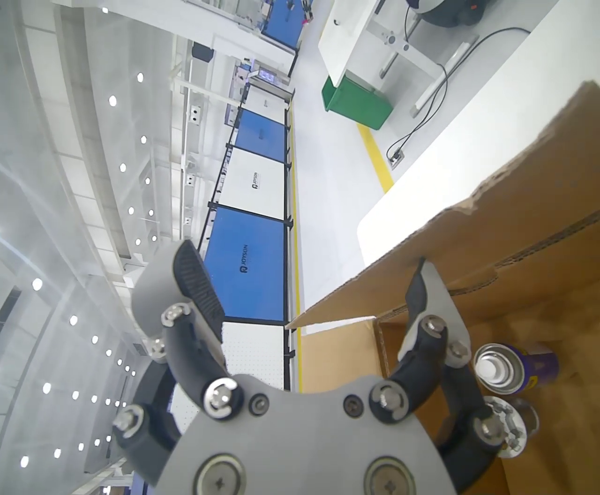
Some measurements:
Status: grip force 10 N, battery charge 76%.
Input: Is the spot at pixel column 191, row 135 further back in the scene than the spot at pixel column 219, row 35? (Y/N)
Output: Y.
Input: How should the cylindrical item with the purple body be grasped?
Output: Gently around its sides, without crushing it
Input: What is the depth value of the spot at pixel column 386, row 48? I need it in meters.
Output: The depth is 1.83 m.
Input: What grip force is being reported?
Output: The reported grip force is 10 N.
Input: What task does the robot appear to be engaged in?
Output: Handling items in a cardboard box
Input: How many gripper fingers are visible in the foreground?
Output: There are two gripper fingers visible.
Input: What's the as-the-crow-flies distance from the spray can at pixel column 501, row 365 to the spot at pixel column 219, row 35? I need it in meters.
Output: ~7.75 m
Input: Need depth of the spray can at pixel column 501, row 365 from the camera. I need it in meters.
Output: Looks like 0.19 m.
